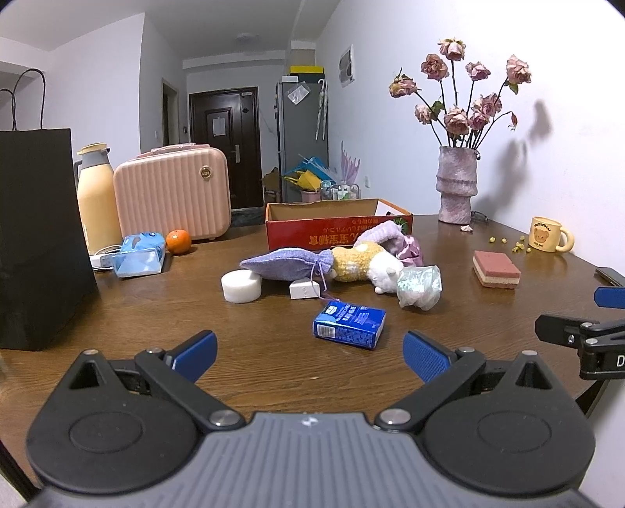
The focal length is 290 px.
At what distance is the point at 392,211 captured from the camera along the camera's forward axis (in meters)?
0.74

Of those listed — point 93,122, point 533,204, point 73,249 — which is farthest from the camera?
point 93,122

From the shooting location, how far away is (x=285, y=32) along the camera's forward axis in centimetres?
306.1

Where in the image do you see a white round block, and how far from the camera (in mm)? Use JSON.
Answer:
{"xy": [241, 285], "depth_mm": 415}

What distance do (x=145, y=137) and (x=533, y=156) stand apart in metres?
3.16

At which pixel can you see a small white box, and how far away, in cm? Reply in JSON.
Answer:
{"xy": [307, 289], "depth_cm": 42.2}

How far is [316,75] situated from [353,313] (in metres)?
3.36

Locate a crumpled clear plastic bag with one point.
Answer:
[420, 287]

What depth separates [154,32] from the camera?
2168 mm

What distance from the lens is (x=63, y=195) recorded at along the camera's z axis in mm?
372

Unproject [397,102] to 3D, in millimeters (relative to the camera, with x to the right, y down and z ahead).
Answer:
(505, -928, 1486)

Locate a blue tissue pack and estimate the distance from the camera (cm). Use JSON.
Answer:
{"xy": [350, 324], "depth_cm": 31.4}

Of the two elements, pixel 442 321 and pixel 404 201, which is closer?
pixel 442 321

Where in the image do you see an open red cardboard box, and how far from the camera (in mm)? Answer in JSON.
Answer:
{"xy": [313, 235], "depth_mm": 611}

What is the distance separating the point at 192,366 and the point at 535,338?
39.7 centimetres

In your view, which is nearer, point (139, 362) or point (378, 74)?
point (139, 362)

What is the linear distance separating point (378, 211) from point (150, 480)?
838 mm

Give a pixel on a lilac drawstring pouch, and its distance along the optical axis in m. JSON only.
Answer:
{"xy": [285, 264], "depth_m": 0.418}

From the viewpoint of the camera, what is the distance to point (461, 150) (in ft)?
2.39

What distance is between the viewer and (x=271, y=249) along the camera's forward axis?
61.2cm

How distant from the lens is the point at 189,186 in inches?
25.65

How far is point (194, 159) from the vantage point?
2.071 feet

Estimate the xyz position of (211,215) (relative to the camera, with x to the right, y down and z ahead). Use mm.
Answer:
(-247, -112, 689)
